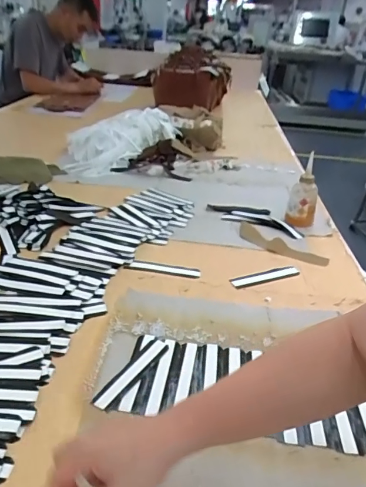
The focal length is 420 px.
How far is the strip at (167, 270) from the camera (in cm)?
78.3
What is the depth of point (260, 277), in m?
0.769
